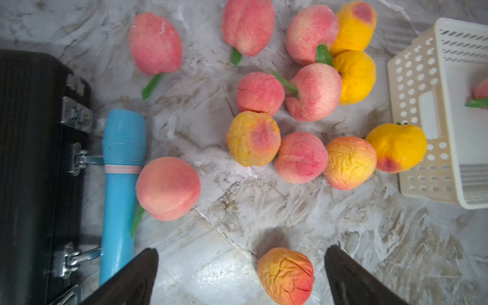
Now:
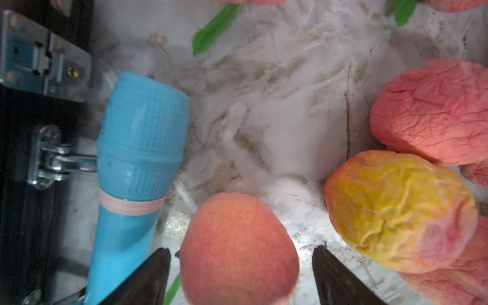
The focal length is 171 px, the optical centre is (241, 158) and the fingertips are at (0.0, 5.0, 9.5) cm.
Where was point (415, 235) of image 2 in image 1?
[247, 137]
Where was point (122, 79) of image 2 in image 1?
[110, 112]
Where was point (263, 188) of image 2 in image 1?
[197, 156]
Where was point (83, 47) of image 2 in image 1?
[89, 108]
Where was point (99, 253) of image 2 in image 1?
[109, 197]
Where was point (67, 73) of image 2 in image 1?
[84, 118]
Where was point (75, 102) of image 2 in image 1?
[87, 133]
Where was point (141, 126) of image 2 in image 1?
[122, 127]
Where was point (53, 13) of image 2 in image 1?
[77, 95]
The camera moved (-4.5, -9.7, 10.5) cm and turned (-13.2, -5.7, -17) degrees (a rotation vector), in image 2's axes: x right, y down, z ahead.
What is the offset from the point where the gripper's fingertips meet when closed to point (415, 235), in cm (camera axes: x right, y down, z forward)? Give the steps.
In image 1: (247, 137)
Lens distortion: small
With the camera's turn undone = (247, 137) rotated by (13.2, 5.7, 17) degrees = (277, 101)
Shift in x = 277 − 415 = -138 px
Pixels from centre = 277 − 241 = 36 px
Depth = (focal length × move right − pixels from centre × move ahead) ÷ shift = (171 × (-4.5) − 36 × 10.5) ÷ (-138) = (-769.5 − 378) ÷ (-138) = -1147.5 ÷ (-138) = 8.3 cm
Right of the camera ≈ 8.5 cm
Down from the camera ≈ 3.5 cm
Offset = (right, down, depth) − fingertips = (8.5, 3.5, 8.3) − (0.0, 5.0, 9.5) = (8.5, -1.5, -1.2) cm
Between the fingers? no
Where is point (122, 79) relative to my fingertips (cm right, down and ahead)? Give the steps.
In image 1: (110, 112)
Lens distortion: small
With the camera's turn undone = (110, 112) rotated by (13.2, 5.7, 17) degrees = (147, 34)
Shift in y = 34 − 79 = -45 px
Pixels from centre = 34 − 158 = -124 px
Depth = (focal length × move down − pixels from centre × move ahead) ÷ shift = (171 × (-9.7) − (-124) × 10.5) ÷ (-45) = (-1658.7 − (-1302)) ÷ (-45) = -356.7 ÷ (-45) = 7.9 cm
Right of the camera ≈ -5.4 cm
Down from the camera ≈ -3.5 cm
Offset = (right, down, depth) − fingertips = (-5.4, -3.5, 7.9) − (0.0, 5.0, 9.5) = (-5.4, -8.5, -1.6) cm
Between the fingers? no
